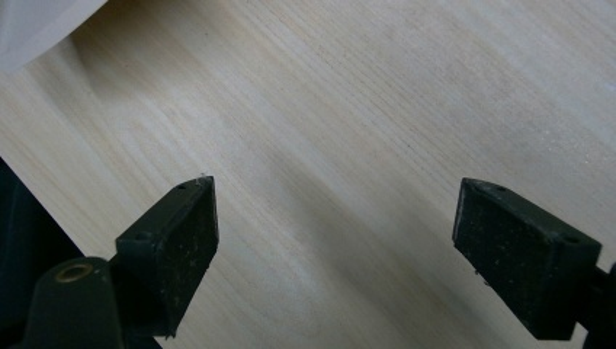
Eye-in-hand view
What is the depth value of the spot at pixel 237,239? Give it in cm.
The depth is 13.9 cm.
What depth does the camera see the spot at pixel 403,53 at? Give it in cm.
Roughly 12.4 cm.
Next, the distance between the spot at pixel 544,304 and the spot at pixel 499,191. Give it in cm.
About 2.8 cm, straight-line.
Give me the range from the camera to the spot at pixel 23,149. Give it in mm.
Looks like 160 mm.
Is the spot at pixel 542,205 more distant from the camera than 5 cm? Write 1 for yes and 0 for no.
1
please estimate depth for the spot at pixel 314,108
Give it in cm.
The camera is 13.1 cm from the spot at pixel 314,108.
